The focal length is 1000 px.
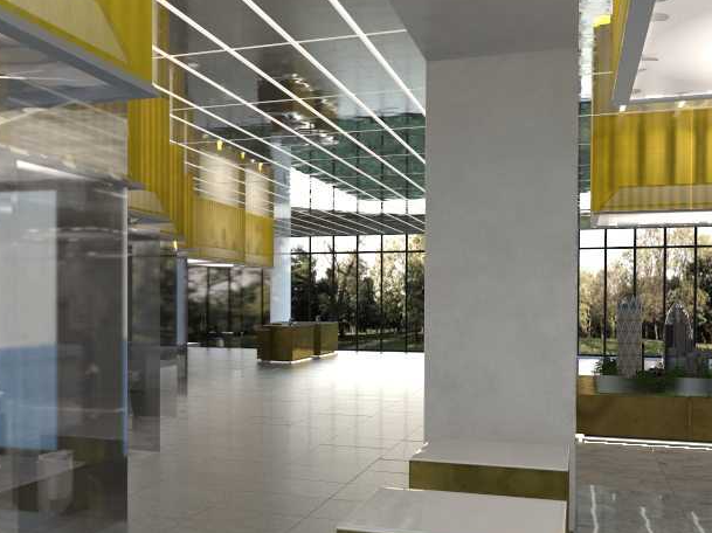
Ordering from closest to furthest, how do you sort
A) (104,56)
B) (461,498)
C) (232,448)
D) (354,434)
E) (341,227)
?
1. (104,56)
2. (461,498)
3. (232,448)
4. (354,434)
5. (341,227)

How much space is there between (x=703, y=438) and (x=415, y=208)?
19.5 meters

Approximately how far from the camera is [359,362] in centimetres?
4225

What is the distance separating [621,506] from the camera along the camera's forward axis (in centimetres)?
1356

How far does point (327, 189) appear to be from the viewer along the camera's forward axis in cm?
3106

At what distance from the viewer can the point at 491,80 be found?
12.3 meters

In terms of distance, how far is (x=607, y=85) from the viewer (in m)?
17.1

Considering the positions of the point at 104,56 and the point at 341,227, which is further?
the point at 341,227

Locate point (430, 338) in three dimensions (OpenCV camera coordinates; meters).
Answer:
(0.83, 0.85, 12.32)

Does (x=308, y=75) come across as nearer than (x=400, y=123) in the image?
Yes

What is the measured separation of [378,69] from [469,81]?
9.98 ft

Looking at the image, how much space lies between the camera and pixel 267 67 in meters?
14.6

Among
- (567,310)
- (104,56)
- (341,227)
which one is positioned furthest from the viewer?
(341,227)

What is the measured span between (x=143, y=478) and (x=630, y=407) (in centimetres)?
983

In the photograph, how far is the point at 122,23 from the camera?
19.3ft

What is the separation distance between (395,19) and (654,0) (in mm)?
6935

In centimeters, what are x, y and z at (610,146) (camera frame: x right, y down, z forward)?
(437, -211, 1976)

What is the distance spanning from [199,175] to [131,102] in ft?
51.2

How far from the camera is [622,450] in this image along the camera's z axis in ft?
61.4

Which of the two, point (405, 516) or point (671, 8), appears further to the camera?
point (405, 516)

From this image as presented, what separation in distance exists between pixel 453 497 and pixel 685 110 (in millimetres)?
13719

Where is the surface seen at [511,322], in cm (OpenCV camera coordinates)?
(169, 64, 1216)

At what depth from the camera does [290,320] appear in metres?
43.6
